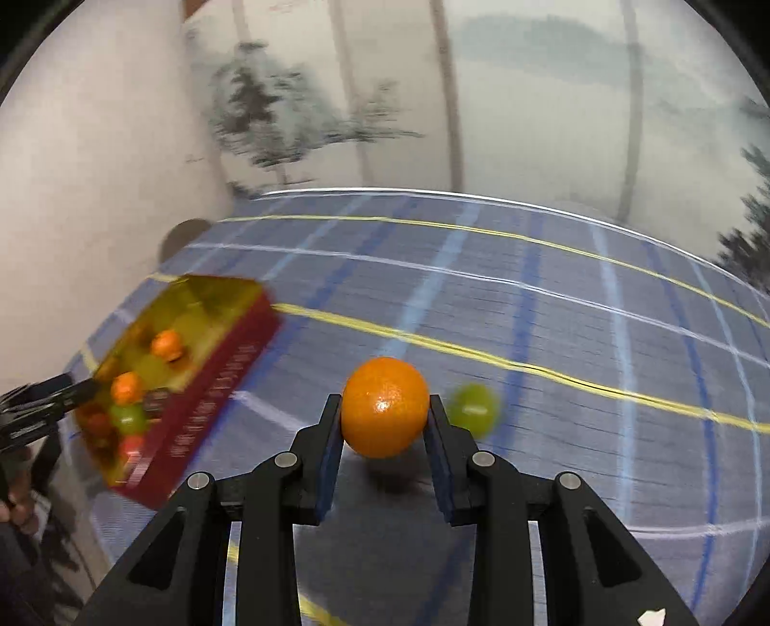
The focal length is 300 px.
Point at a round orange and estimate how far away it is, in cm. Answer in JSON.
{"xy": [383, 411], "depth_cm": 9.6}
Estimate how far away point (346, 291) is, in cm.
31.8
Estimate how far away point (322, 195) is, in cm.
57.7
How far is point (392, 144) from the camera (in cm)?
88.5
